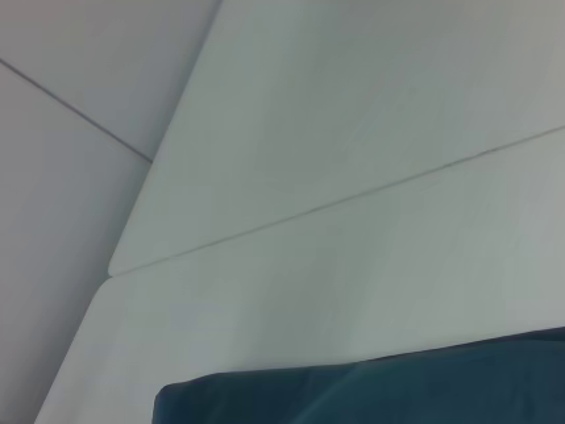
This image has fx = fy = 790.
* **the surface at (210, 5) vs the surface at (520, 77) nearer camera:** The surface at (520, 77)
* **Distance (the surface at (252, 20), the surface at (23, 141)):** 13.4 inches
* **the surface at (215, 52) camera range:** 44.8 inches
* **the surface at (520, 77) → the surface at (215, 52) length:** 26.0 inches
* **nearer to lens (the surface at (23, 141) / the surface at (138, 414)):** The surface at (138, 414)
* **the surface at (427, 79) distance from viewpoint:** 25.1 inches
